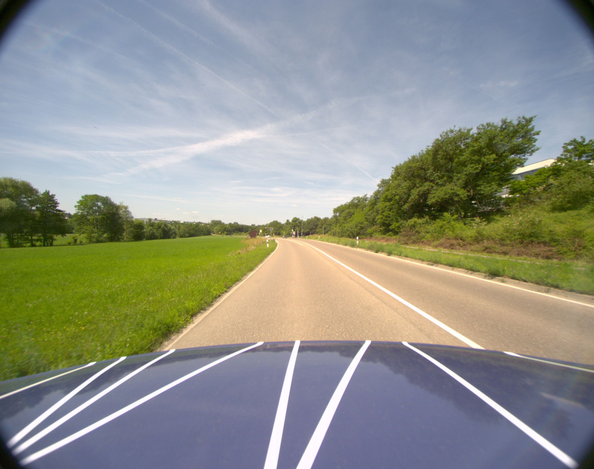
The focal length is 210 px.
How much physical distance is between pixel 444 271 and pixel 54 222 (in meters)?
102

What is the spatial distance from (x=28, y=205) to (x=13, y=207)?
33.2ft

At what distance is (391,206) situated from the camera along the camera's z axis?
29.7 meters

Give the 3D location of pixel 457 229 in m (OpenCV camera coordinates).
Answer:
(12.79, -0.60, 16.79)

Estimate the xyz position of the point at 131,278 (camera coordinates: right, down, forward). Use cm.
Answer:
(-754, 190, 942)

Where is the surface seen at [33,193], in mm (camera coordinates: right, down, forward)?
(-75076, -12165, 59229)

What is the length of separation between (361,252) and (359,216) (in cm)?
2842

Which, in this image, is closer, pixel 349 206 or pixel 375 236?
pixel 375 236

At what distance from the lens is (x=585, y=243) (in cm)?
868

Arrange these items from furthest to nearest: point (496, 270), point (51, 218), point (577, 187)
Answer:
point (51, 218), point (577, 187), point (496, 270)

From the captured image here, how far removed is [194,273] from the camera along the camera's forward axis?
9519 millimetres

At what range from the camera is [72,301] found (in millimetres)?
5853

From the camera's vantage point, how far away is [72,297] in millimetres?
5929

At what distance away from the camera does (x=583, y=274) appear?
273 inches

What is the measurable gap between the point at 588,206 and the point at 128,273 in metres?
28.3

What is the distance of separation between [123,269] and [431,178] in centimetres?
2833

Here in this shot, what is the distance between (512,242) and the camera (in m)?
11.5

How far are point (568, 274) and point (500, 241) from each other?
23.9 ft

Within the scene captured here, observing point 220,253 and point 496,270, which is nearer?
point 496,270

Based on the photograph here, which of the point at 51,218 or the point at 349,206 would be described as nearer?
the point at 349,206

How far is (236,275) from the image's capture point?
26.6 feet

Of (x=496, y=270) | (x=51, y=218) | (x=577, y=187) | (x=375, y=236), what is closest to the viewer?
(x=496, y=270)

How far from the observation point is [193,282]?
711 centimetres
